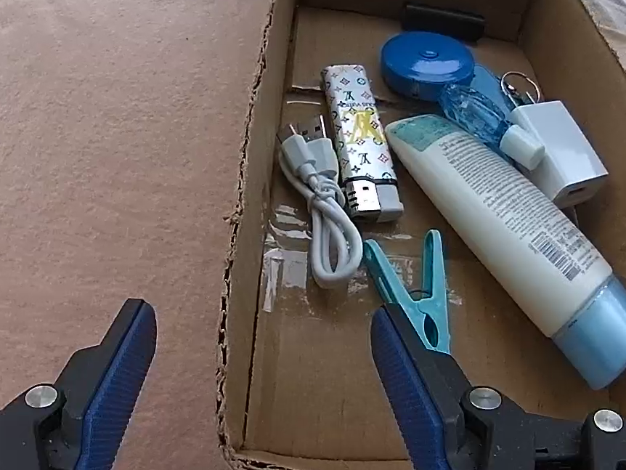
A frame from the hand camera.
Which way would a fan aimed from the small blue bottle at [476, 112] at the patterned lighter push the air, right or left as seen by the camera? left
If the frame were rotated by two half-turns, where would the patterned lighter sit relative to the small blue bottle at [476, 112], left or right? left
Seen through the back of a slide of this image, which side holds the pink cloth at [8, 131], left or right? right
